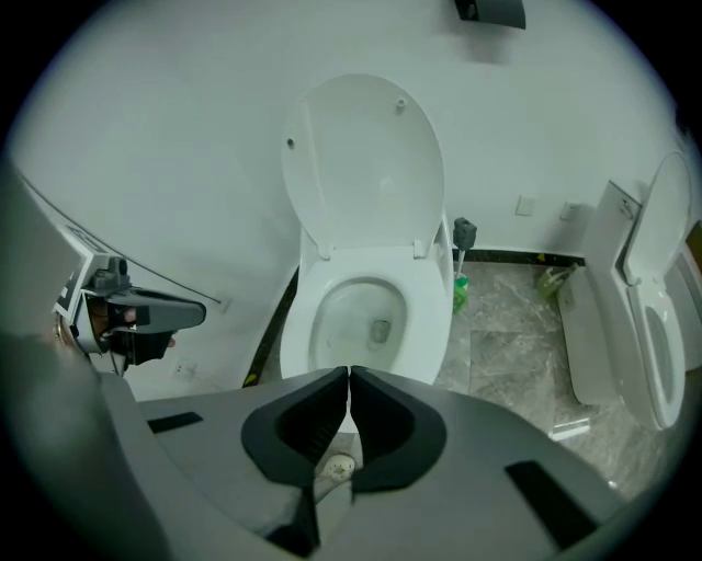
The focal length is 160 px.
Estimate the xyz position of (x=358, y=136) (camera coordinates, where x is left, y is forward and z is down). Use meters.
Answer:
(-0.016, 0.267, -0.293)

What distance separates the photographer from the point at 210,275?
59.3 cm

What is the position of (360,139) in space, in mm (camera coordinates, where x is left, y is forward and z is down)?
(-20, 271, -288)

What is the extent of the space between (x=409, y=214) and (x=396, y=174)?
0.090 m

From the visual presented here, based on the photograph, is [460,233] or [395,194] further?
[460,233]

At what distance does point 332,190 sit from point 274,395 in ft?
1.337

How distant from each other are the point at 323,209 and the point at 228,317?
25.79 inches

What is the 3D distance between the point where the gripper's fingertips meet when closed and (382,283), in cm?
33.6

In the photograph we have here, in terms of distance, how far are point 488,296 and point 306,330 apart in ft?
2.603

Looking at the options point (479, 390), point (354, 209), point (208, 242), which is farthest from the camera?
point (208, 242)

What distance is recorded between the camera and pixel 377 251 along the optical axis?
41.7 cm

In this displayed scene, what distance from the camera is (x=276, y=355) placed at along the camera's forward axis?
2.647ft

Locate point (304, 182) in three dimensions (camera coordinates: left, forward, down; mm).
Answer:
(113, 366, -250)

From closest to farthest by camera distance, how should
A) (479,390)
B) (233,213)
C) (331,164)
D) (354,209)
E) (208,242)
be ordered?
(331,164) → (354,209) → (479,390) → (208,242) → (233,213)

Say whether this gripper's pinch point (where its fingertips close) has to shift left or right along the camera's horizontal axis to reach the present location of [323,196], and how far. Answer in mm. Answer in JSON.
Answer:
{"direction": "left", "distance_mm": 61}

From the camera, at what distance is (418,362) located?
0.870 feet

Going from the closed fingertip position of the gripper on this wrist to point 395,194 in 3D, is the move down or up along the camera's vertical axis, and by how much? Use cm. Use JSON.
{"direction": "up", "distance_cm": 24.4}

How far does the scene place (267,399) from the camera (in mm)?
60

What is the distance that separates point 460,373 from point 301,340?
0.601 m

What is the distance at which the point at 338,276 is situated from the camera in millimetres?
428

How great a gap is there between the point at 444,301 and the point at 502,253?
71.0 cm

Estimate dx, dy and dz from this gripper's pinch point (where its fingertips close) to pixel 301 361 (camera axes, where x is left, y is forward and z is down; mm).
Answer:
(101, 232, 119)

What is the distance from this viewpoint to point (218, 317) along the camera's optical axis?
24.38 inches

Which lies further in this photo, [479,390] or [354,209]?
[479,390]

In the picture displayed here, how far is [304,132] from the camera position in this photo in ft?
0.920

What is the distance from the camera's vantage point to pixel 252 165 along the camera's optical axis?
0.696 meters

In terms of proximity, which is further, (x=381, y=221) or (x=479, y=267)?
(x=479, y=267)
